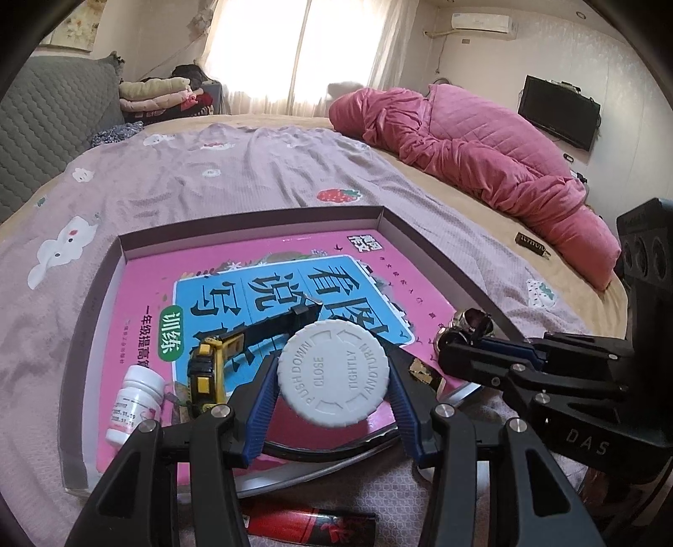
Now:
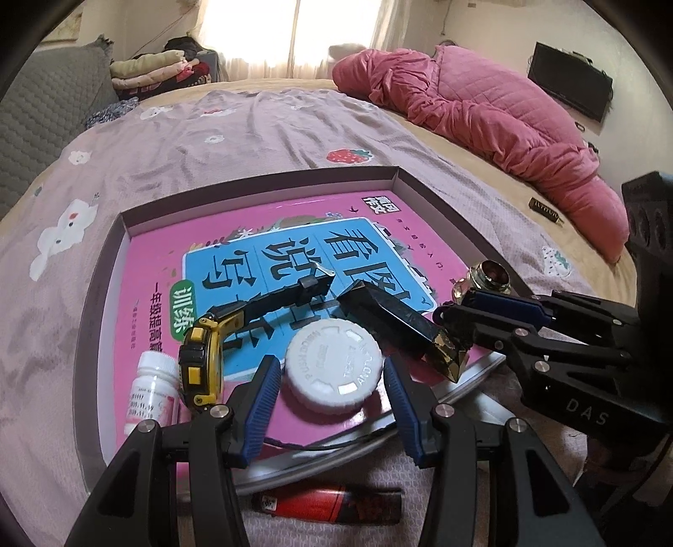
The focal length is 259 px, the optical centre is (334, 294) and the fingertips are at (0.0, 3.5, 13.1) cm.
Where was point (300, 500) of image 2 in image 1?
[272, 519]
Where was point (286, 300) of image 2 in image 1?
[280, 326]
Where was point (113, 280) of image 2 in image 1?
[107, 299]
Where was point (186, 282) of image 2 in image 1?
[176, 308]
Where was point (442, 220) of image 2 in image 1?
[425, 258]
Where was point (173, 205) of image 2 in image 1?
[168, 234]
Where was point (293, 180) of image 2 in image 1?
[283, 217]
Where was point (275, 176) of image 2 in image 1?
[266, 213]
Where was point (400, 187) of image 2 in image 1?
[385, 226]
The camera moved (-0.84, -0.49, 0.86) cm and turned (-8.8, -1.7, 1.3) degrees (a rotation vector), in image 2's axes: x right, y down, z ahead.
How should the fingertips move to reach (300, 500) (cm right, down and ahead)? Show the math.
Same point in image 1: (272, 519)
Lens distortion: too large to triangulate
Estimated depth ≈ 9.9 cm
Right of the camera ≈ -1.7 cm
Down from the camera ≈ 10.4 cm
From the fingertips = (right, down, depth) − fingertips = (-1.7, 10.4, 9.9) − (0.0, 3.5, 13.1) = (-1.7, 6.9, -3.2) cm
Between the fingers? no
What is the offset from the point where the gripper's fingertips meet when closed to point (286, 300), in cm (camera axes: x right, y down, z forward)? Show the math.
Same point in image 1: (280, 326)
Lens distortion: too large to triangulate
Estimated depth ≈ 14.7 cm
Right of the camera = (x − centre x) × depth ÷ focal length = (286 − 334) × 14.7 ÷ 259 = -2.7 cm
Down from the camera = (y − centre y) × depth ÷ focal length = (300 − 294) × 14.7 ÷ 259 = 0.3 cm
From the fingertips = (right, down, depth) − fingertips = (-2.7, 0.3, 14.7) − (0.0, 3.5, 13.1) = (-2.7, -3.2, 1.6) cm
Between the fingers? no
